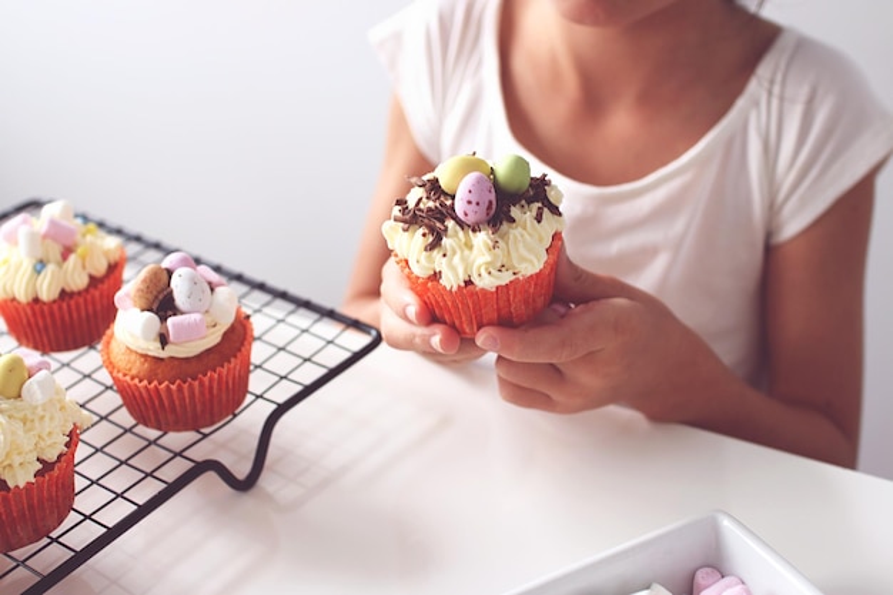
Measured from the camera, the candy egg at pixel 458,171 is 70.9 cm away.
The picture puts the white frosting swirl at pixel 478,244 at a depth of 70.5 cm.
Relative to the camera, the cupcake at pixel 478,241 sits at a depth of 70.5 cm.
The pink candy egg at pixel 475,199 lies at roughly 70.0 cm from the camera.
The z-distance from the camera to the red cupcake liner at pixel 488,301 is 72.2 cm.
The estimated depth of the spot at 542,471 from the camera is 75.8 cm.
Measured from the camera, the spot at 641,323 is 76.1 cm away.
